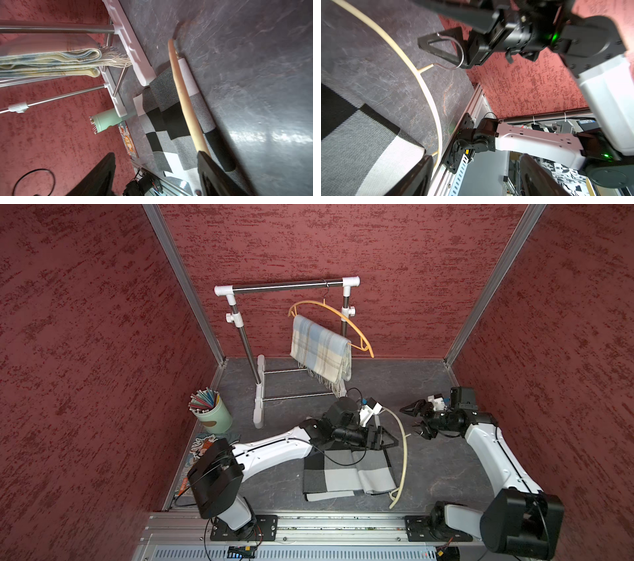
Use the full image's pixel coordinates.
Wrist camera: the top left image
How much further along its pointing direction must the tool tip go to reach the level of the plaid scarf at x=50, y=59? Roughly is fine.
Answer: About 0.18 m.
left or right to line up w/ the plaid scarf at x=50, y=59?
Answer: My answer: left.
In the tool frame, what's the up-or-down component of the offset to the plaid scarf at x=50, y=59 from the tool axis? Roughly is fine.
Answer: Move 0.05 m up.
